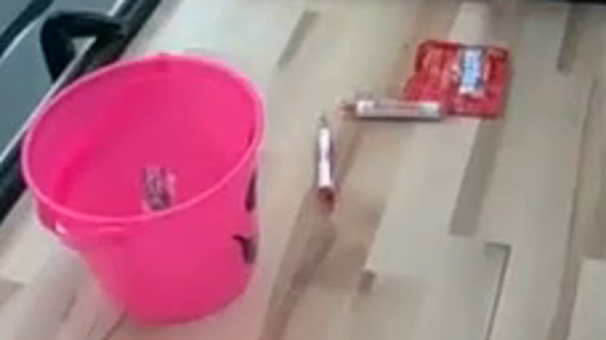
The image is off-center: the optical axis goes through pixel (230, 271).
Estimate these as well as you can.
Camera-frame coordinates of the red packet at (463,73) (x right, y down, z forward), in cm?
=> (18.2, -15.5, 67.3)
